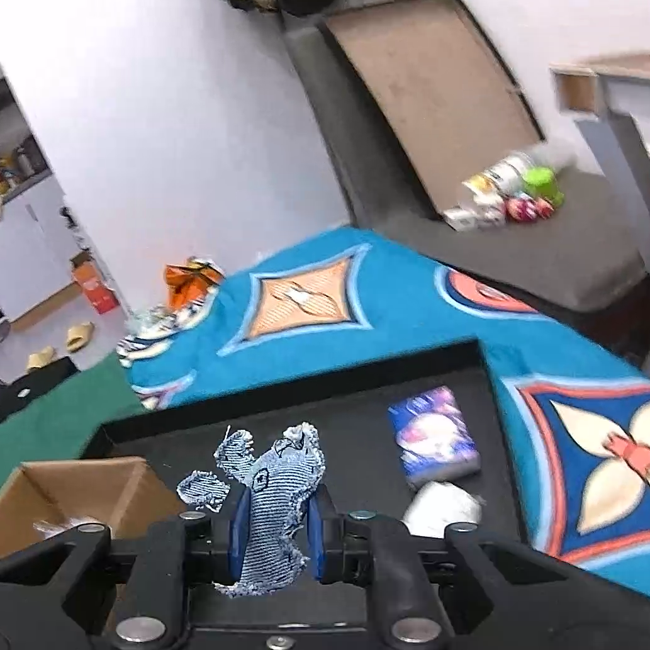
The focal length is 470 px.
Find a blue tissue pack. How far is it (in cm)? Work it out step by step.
Position in the image: (436, 445)
Opposite edges: (400, 450), (466, 426)
Span in pixels = √((466 − 400)² + (450 − 426)²) = 70 px
Actual span ≈ 4.7 cm
Distance = focal length × actual span / span in pixels = 470 × 4.7 / 70 = 31.6 cm
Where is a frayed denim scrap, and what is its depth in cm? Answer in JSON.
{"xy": [282, 479], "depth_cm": 12.9}
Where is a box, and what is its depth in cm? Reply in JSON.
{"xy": [97, 487], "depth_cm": 31.1}
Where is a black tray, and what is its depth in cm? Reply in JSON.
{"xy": [345, 405], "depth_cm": 38.5}
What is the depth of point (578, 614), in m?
0.052
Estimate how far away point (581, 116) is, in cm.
24.7
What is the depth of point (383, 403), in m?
0.368
